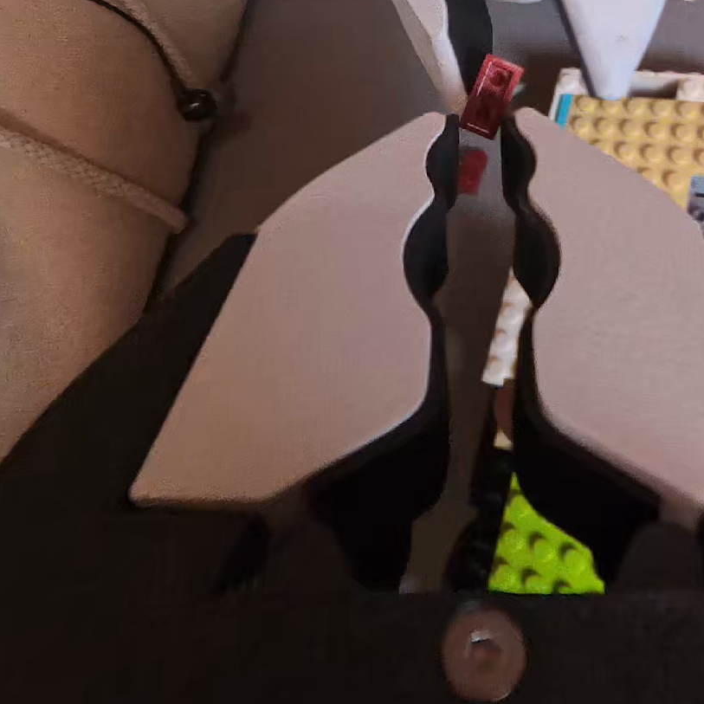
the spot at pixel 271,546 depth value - 7.1 cm
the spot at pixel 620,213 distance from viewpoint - 9.2 cm
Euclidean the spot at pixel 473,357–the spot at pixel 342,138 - 10.7 cm
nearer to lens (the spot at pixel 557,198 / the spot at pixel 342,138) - The spot at pixel 557,198
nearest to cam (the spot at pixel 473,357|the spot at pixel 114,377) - The spot at pixel 114,377
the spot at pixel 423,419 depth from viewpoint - 7.5 cm
